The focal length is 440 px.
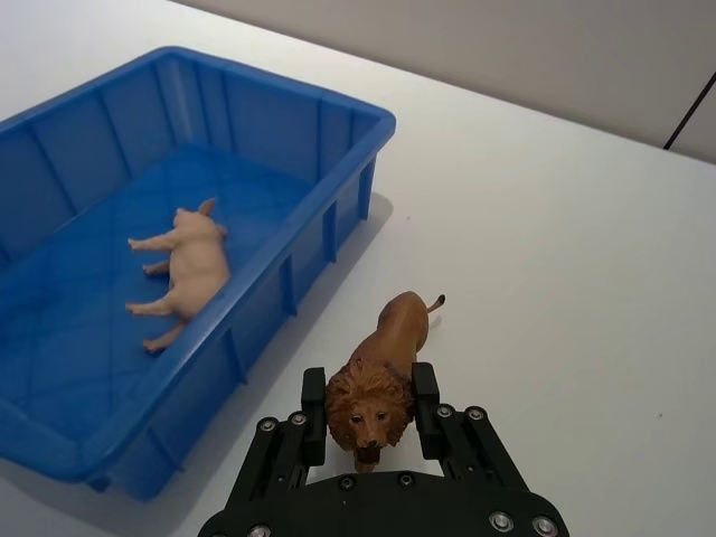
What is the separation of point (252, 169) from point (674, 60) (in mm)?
366

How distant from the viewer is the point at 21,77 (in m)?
0.410

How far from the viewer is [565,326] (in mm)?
260

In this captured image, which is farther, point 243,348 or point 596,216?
point 596,216

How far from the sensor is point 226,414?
0.208 meters

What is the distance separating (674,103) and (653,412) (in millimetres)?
307

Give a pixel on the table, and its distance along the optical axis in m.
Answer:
[559,224], 0.325 m

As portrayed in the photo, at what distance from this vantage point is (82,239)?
0.270 metres

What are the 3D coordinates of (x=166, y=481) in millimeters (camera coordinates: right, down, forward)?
(-80, 90, 184)

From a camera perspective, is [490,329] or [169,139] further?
[169,139]

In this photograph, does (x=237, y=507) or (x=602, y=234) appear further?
(x=602, y=234)

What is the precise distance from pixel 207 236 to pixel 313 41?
361 mm

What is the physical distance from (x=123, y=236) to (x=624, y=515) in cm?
30.6

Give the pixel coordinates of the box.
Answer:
(337, 106)

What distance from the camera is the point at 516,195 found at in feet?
1.132

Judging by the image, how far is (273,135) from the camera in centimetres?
31.3

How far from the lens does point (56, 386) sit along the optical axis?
20.9 cm

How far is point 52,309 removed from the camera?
0.775 ft

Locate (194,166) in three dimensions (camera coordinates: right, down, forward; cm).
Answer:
(-12.1, -7.7, 32.8)
